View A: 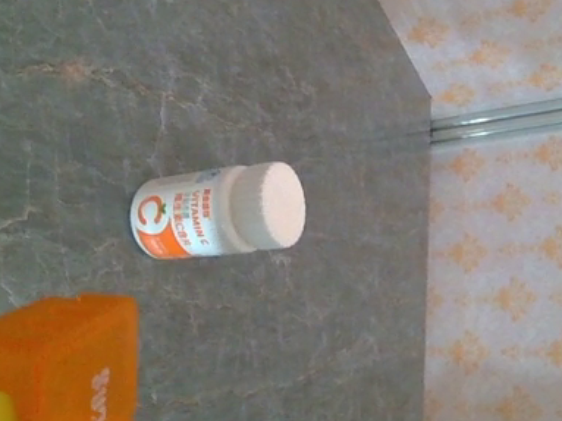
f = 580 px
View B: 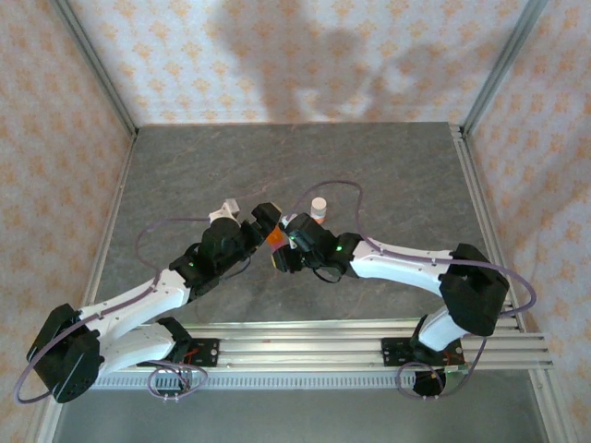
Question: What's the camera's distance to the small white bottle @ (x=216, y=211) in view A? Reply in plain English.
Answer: The distance from the camera to the small white bottle @ (x=216, y=211) in view A comes out to 26.8 centimetres.

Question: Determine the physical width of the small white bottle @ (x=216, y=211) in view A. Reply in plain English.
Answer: To fit around the small white bottle @ (x=216, y=211) in view A, the fingers should spread 4.0 centimetres.

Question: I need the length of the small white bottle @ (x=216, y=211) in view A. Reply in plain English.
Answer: From one end to the other, the small white bottle @ (x=216, y=211) in view A is roughly 9.0 centimetres.

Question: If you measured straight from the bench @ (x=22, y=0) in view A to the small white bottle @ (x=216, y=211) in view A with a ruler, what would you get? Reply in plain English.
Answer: The 3D distance between the bench @ (x=22, y=0) in view A and the small white bottle @ (x=216, y=211) in view A comes to 12.7 centimetres.

